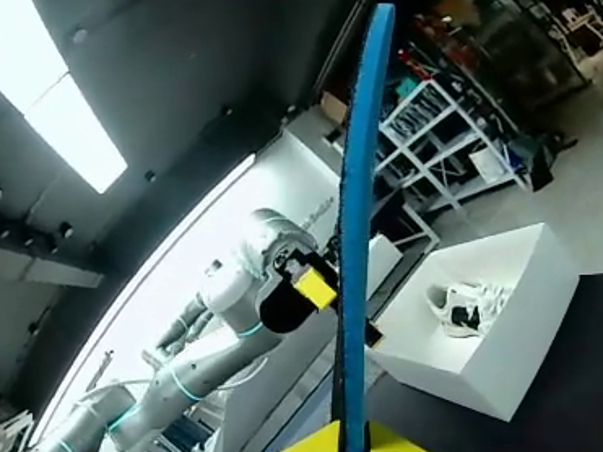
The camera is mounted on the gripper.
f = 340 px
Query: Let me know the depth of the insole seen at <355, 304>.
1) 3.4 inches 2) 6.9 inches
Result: 1) 3.4 inches
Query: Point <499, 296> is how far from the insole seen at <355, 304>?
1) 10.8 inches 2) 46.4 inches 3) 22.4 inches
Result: 3) 22.4 inches
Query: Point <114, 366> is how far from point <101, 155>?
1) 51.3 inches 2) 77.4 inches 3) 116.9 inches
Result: 1) 51.3 inches
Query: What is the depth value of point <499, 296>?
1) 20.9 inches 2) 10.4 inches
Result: 1) 20.9 inches
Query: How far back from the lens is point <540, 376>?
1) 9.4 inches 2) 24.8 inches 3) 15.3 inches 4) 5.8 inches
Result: 3) 15.3 inches
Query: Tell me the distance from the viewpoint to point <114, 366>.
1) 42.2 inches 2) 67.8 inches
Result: 2) 67.8 inches
